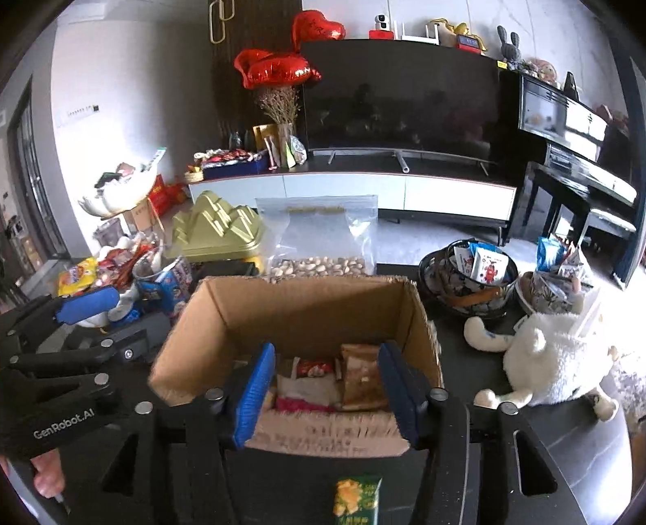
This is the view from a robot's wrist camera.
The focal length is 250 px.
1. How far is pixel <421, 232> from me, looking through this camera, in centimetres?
139.7 centimetres
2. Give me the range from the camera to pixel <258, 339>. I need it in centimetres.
31.9 centimetres
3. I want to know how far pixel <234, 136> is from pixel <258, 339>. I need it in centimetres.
158.9 centimetres
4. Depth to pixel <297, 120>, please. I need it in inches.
52.4 inches
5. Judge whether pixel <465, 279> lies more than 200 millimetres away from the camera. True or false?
true
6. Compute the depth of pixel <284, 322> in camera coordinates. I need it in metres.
0.294 metres
